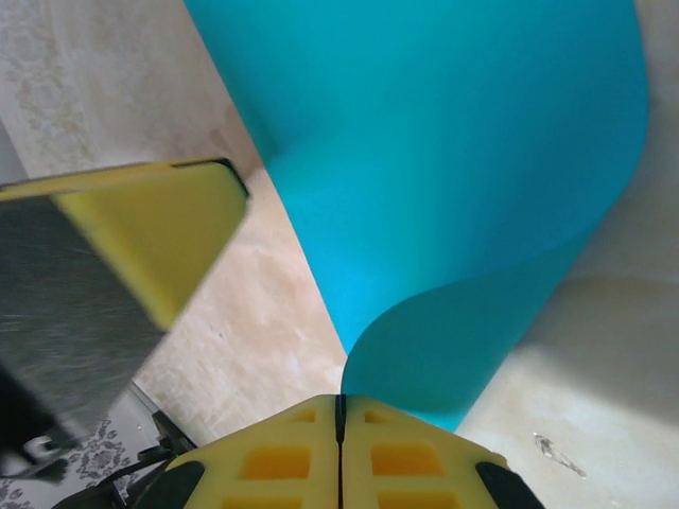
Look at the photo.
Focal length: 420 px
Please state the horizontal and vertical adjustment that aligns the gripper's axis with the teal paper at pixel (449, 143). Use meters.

right 0.023, up 0.056

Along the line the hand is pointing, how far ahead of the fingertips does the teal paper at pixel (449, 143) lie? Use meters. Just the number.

0.021

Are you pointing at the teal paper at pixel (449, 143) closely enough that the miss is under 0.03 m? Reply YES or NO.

NO

